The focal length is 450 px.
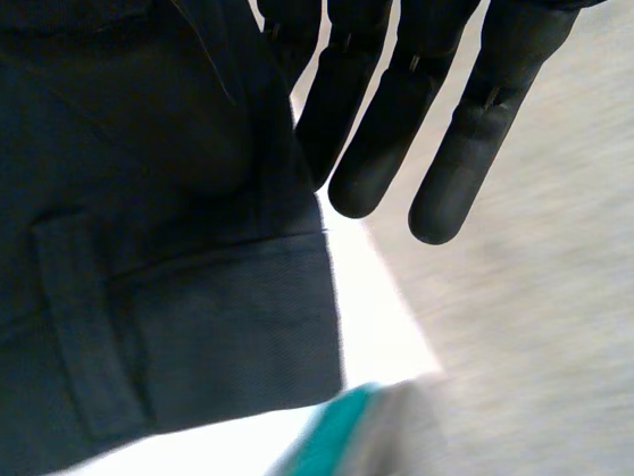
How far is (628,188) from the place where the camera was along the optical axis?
53.4 centimetres

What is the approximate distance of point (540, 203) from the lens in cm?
57.7

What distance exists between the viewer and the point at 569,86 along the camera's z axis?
53.7 centimetres

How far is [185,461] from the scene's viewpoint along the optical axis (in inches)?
10.91

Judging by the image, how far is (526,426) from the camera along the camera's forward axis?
64.3 cm

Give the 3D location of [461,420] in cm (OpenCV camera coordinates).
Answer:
(21.3, 26.9, 66.9)

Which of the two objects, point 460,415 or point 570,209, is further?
point 460,415

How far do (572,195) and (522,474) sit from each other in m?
0.407

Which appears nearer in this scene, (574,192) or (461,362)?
(574,192)

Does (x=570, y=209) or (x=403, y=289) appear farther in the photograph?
(x=403, y=289)

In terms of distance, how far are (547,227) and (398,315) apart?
22.6cm

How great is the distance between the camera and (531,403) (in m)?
0.634

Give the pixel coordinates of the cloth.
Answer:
(110, 244)

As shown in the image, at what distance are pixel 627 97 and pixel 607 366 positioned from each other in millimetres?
331

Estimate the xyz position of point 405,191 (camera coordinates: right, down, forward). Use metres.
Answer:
(0.126, -0.067, 0.646)

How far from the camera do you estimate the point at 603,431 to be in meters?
0.601

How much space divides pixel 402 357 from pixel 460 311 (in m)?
0.118

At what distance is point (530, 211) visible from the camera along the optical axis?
584 millimetres
